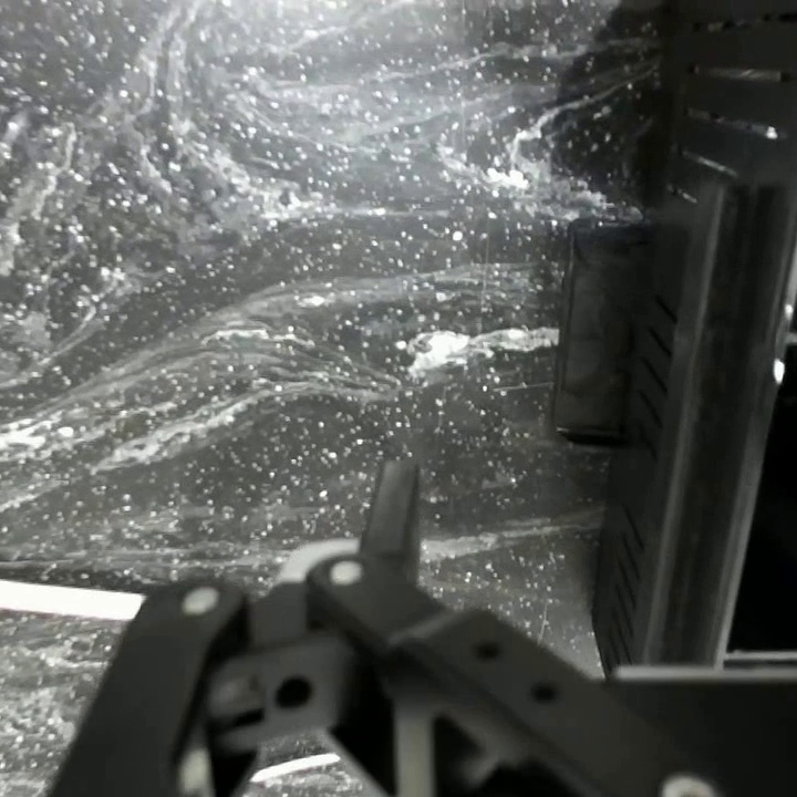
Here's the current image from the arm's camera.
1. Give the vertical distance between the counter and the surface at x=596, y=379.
0.0 centimeters
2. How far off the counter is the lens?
25.2 centimeters
